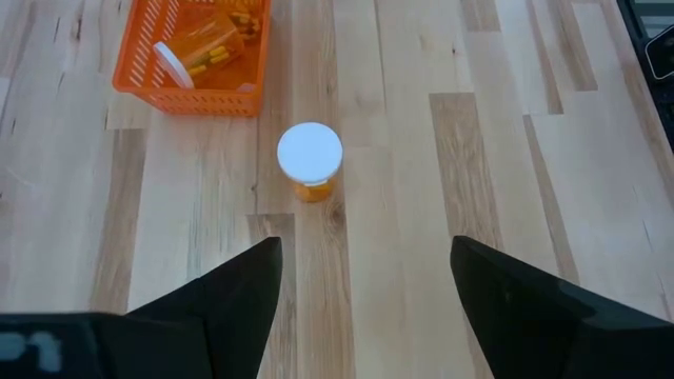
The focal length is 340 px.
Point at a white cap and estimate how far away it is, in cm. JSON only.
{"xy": [310, 153], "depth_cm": 23.8}
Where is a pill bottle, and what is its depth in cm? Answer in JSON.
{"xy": [204, 46], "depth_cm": 31.1}
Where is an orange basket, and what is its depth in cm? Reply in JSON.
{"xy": [158, 16], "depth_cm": 30.4}
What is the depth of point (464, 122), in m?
0.33
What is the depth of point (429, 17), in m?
0.36
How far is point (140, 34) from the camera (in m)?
0.28
